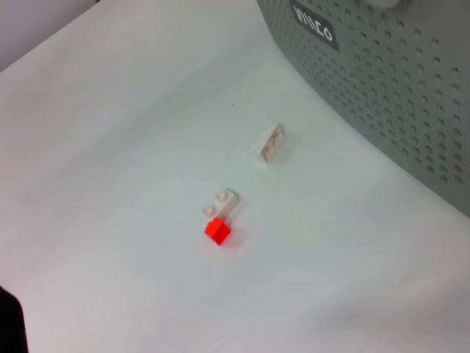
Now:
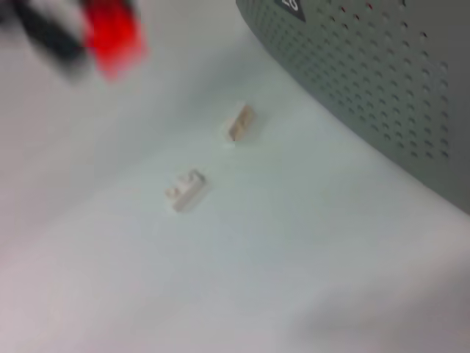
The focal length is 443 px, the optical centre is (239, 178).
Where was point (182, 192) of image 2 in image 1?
[219, 209]
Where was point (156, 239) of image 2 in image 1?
[191, 253]
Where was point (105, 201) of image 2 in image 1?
[142, 215]
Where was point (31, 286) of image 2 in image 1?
[72, 295]
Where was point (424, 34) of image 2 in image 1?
[456, 69]
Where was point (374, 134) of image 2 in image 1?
[405, 157]
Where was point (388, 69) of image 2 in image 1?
[420, 98]
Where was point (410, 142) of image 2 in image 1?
[441, 166]
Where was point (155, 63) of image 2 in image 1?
[190, 85]
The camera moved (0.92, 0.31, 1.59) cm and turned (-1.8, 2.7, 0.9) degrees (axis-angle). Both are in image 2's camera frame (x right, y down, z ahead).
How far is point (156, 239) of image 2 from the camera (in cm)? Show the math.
Match in image 1: (191, 253)
Lens distortion: small
Corrected for the turn = (191, 253) rotated by (1.8, -2.7, -0.9) degrees = (171, 240)
Shift in x = 171 - 156 = 15 px
Pixels from centre = 171 - 239 = -68 px
Depth = (focal length * move right - pixels from centre * move ahead) / shift = (443 * 0.92 - (-68) * 1.59) / 15 = (407.56 - (-108.12)) / 15 = 515.68 / 15 = 34.4 cm
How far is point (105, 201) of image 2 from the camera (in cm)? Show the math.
Match in image 1: (142, 215)
Lens distortion: small
Corrected for the turn = (142, 215) rotated by (1.8, -2.7, -0.9) degrees = (121, 203)
Shift in x = 121 - 105 = 16 px
Pixels from centre = 121 - 239 = -118 px
Depth = (focal length * move right - pixels from centre * move ahead) / shift = (443 * 0.92 - (-118) * 1.59) / 16 = (407.56 - (-187.62)) / 16 = 595.18 / 16 = 37.2 cm
